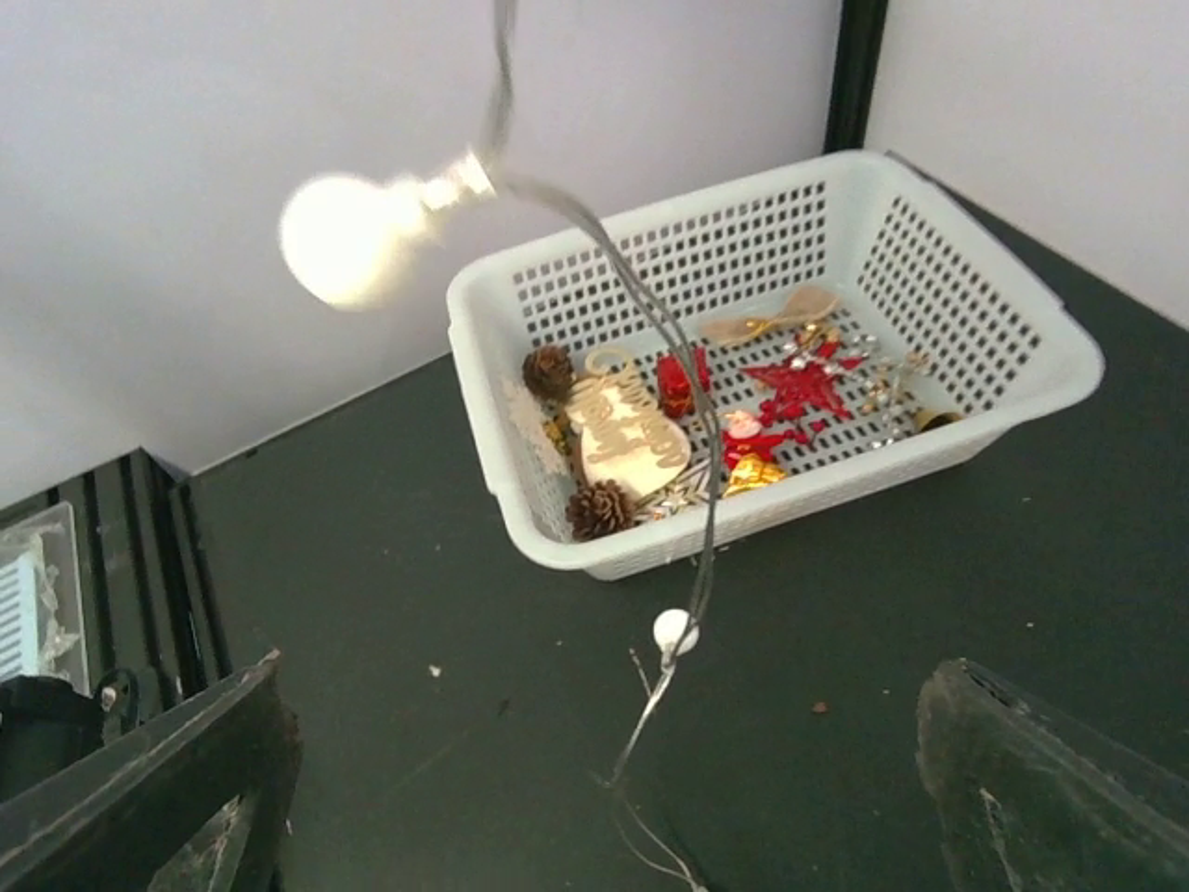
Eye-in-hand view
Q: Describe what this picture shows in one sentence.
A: A white basket of Christmas decorations sits on a dark surface against a pale wall, with a glowing bulb on a wire hanging in front and dark gripper fingers at the bottom corners.
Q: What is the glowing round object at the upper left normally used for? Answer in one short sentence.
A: It is used to give light.
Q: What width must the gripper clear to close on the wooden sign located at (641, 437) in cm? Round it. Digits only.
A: 7
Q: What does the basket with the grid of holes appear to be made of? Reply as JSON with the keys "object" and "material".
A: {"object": "basket", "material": "plastic"}
